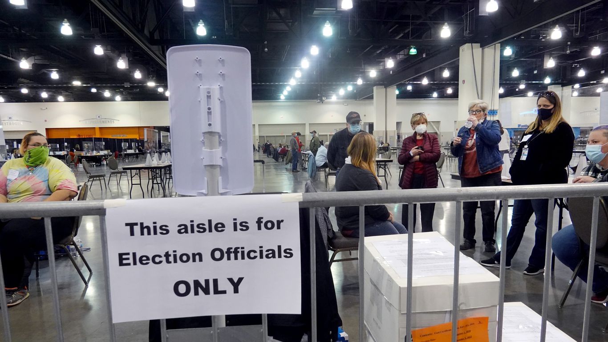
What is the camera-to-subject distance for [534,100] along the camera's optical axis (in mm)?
21266

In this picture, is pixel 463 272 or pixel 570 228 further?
pixel 570 228

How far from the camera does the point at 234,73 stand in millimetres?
1263

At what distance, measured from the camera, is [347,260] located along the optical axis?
2652 mm

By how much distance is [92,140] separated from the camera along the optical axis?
1912cm

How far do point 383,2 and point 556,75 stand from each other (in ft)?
43.4

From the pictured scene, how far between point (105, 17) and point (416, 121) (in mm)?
8779

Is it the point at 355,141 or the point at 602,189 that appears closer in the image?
the point at 602,189

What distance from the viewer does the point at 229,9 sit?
9.59 m

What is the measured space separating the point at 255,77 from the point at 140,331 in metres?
16.3

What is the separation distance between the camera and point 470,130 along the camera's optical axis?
11.0ft

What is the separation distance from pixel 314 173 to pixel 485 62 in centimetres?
612

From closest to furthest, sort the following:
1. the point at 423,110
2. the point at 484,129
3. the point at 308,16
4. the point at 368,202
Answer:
the point at 368,202 → the point at 484,129 → the point at 308,16 → the point at 423,110

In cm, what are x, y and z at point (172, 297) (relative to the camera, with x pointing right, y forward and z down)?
(-43, 106, 41)

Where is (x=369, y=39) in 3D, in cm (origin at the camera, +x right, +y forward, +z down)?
(197, 986, -398)

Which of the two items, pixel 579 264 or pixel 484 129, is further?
pixel 484 129

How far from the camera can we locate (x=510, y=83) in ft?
61.0

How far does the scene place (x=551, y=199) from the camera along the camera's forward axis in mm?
1206

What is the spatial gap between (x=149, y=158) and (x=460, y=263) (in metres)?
7.62

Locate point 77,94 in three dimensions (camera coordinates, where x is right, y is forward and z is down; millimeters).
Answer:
(-15934, 22938, -5374)

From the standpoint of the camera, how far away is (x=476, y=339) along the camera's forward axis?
3.99ft

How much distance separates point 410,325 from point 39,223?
2885 mm

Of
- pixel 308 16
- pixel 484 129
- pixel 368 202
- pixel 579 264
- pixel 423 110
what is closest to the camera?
pixel 368 202
